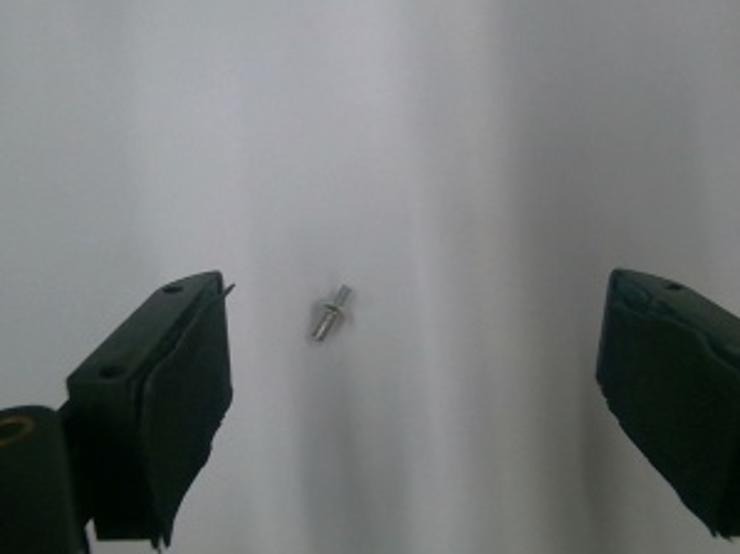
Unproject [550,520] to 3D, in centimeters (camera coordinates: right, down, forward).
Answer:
(5.2, 7.0, 15.6)

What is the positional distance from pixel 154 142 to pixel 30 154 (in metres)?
0.03

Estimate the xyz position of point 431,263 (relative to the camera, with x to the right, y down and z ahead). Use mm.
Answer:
(18, -4, 156)

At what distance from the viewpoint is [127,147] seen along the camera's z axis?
0.15 metres

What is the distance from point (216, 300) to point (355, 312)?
0.218ft

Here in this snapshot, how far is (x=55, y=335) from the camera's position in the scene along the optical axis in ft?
0.48

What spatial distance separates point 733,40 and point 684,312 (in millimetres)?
136

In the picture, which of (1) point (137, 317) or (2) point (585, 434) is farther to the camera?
(2) point (585, 434)

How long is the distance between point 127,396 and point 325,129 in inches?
4.28

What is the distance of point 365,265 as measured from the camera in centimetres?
15.4

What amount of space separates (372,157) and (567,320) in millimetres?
75

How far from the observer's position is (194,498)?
148 mm

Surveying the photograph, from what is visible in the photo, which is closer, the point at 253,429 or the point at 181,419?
the point at 181,419

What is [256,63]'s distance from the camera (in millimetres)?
154

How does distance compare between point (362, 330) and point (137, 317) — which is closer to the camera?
point (137, 317)

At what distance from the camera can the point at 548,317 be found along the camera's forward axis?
0.518 feet

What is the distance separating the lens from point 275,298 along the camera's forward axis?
15.2cm

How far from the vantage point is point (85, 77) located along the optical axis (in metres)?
0.15

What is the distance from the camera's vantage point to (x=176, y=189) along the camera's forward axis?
0.494 ft

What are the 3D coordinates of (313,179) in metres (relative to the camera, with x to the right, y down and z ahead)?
(-0.016, -0.028, 0.154)

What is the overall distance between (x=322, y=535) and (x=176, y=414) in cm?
9.3
